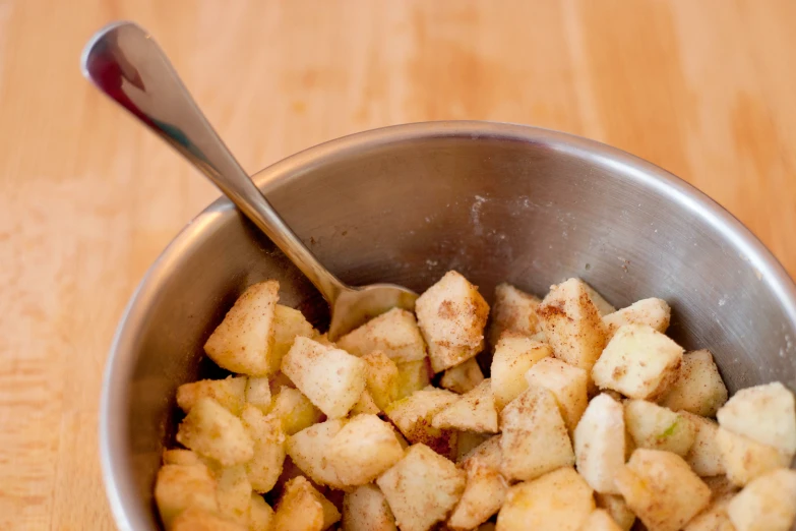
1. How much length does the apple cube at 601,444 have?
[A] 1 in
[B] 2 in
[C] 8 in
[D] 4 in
A
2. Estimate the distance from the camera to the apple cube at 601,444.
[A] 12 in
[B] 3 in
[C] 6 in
A
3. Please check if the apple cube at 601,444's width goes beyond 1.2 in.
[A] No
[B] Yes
A
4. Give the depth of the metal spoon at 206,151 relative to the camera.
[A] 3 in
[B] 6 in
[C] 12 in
C
